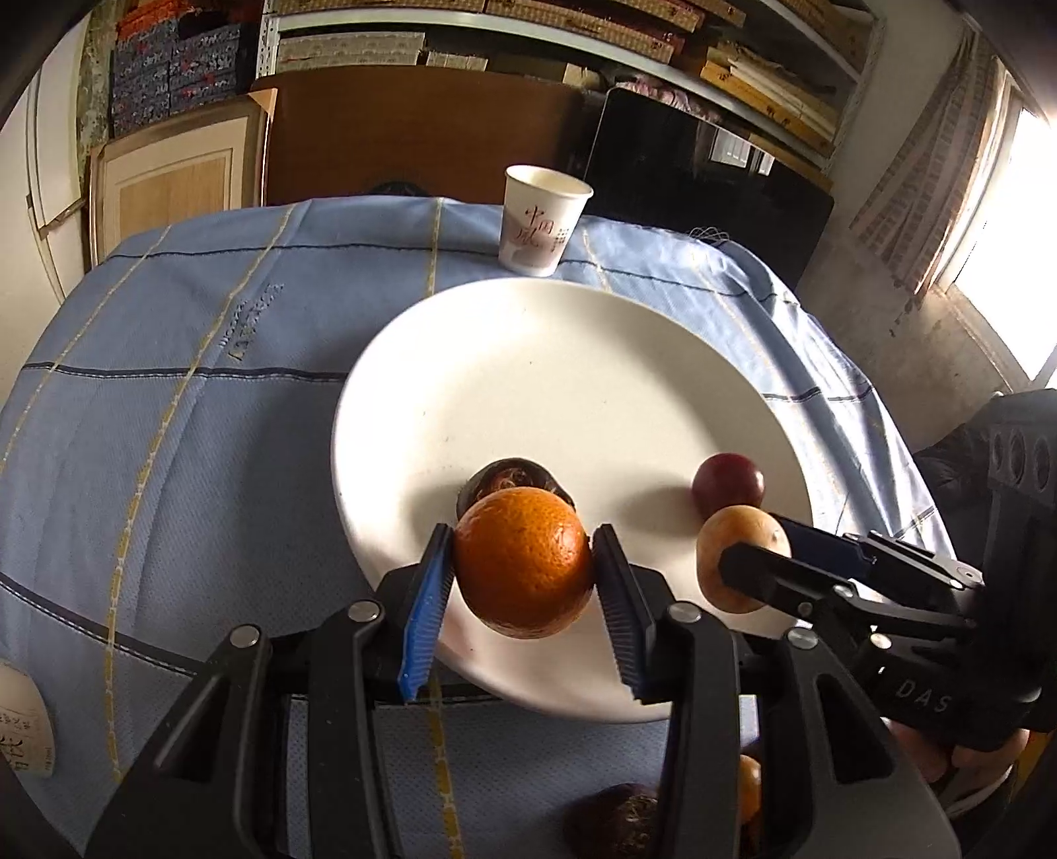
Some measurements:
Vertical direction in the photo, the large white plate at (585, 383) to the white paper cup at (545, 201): up.
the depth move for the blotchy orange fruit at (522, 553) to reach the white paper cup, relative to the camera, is farther
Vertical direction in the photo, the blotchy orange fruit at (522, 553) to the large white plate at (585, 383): up.
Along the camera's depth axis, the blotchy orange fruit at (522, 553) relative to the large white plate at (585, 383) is closer.
